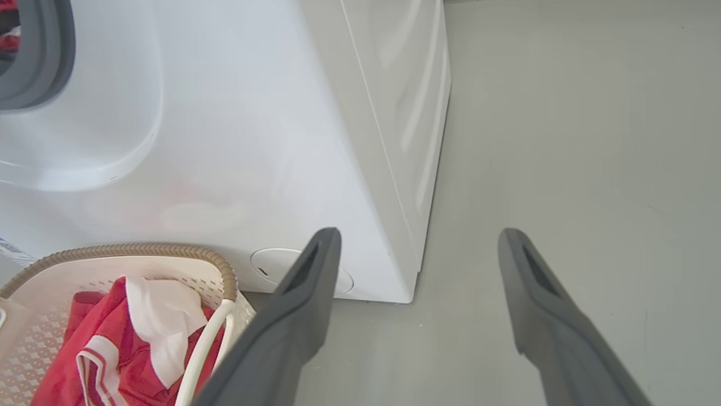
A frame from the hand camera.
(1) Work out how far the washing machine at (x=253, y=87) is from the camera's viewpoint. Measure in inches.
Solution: 8.8 inches from the camera.
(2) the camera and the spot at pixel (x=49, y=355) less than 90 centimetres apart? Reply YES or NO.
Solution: YES
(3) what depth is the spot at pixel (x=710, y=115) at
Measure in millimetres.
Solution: That's 480 millimetres.
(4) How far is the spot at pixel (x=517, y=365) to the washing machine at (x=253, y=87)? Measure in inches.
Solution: Around 13.1 inches.
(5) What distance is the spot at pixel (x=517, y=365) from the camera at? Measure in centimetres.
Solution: I'd say 36.9 centimetres.
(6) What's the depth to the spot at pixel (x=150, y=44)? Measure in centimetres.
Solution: I'd say 22.4 centimetres.
